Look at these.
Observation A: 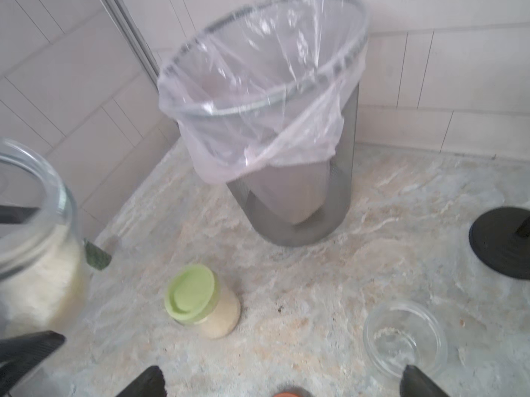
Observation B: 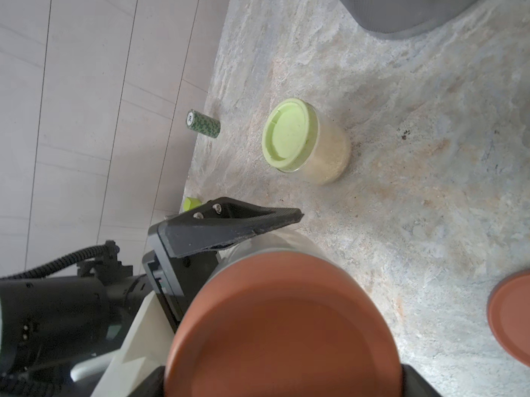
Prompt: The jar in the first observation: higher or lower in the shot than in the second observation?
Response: lower

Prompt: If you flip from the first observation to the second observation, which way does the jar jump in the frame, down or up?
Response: up

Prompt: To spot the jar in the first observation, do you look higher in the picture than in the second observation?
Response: no

